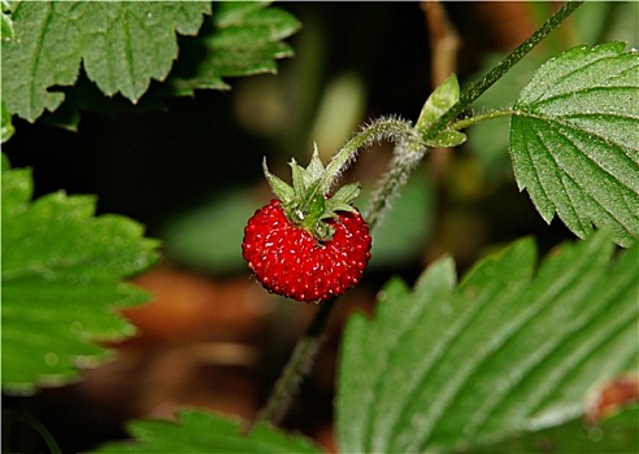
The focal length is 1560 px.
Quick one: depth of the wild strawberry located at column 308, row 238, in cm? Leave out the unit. 15.6
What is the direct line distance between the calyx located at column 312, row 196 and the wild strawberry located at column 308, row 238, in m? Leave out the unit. 0.005
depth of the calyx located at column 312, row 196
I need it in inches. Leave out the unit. 6.1
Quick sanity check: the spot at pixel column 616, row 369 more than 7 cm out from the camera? Yes.
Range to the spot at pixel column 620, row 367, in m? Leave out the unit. 0.168
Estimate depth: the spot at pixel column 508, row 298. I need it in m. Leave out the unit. 0.175
